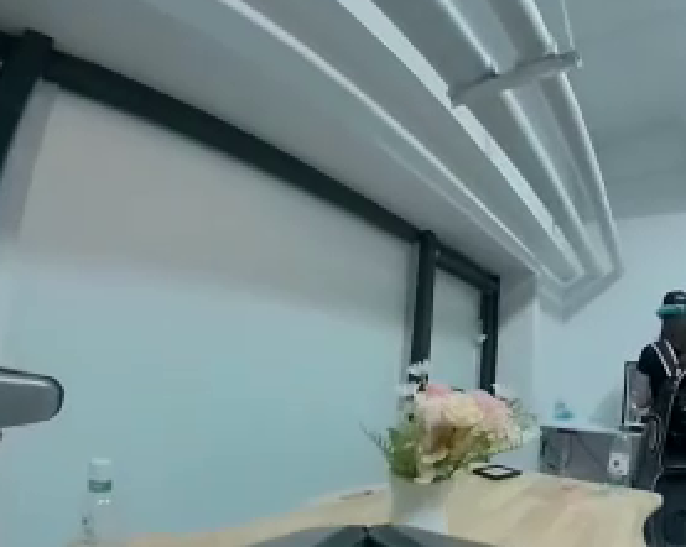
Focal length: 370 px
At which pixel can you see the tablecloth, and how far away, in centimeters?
tablecloth not visible
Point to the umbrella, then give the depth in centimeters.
not in the image
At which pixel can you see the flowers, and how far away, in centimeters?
x=451, y=429, 33.5 cm
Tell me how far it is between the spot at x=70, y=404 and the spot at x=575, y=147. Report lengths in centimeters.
190.3
